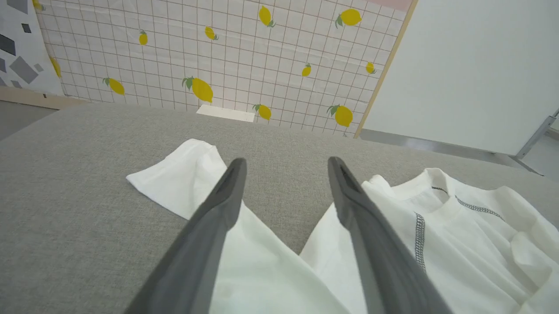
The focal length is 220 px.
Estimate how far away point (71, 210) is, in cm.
18.4
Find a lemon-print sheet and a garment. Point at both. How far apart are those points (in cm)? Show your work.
Lemon-print sheet: pixel (280, 59), depth ≈ 78.9 cm
Garment: pixel (480, 239), depth ≈ 23.3 cm
Gap across the image ≈ 48.4 cm
Depth gap = 78.9 - 23.3 = 55.6 cm
Distance = √(gap across the image² + depth gap²) = √(48.4² + 55.6²) = 73.7 cm
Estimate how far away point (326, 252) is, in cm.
18.8
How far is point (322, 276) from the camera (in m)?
0.171
